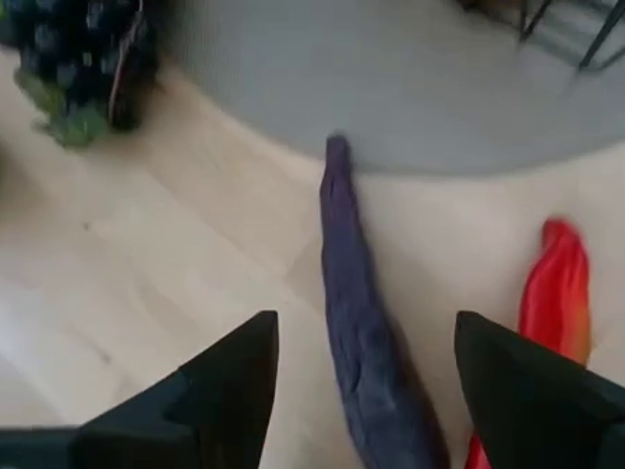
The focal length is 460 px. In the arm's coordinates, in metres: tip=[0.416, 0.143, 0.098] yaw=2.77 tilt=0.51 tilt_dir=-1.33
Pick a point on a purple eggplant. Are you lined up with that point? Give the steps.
Purple eggplant: at (394, 426)
Spot straight below the gripper: (425, 301)
Gap right in the picture ≈ -0.008 m
Gap up in the picture ≈ -0.047 m
Picture right, in the arm's axes = (cos(yaw), sin(yaw)) = (cos(2.77), sin(2.77)) = (-0.932, 0.363)
Picture up, in the arm's axes = (-sin(yaw), cos(yaw)) = (-0.363, -0.932)
Move = gap right × picture right + gap up × picture up = -0.008 × (-0.932, 0.363) + (-0.047) × (-0.363, -0.932) = (0.025, 0.041) m
New position = tip + move = (0.416, 0.143) + (0.025, 0.041) = (0.441, 0.184) m
Length of the move = √(0.025² + 0.041²) = 0.048 m
Lined up (within 0.02 m)? 0.048 ≥ 0.02, so no
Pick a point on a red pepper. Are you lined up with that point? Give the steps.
Red pepper: at (554, 309)
Spot straight below the gripper: (425, 301)
Gap right in the picture ≈ 0.052 m
Gap up in the picture ≈ 0.000 m
Picture right, in the arm's axes = (cos(yaw), sin(yaw)) = (cos(2.77), sin(2.77)) = (-0.932, 0.363)
Picture up, in the arm's axes = (-sin(yaw), cos(yaw)) = (-0.363, -0.932)
Move = gap right × picture right + gap up × picture up = 0.052 × (-0.932, 0.363) + 0.000 × (-0.363, -0.932) = (-0.048, 0.019) m
New position = tip + move = (0.416, 0.143) + (-0.048, 0.019) = (0.368, 0.162) m
Length of the move = √((-0.048)² + 0.019²) = 0.052 m
Lined up (within 0.02 m)? 0.052 ≥ 0.02, so no
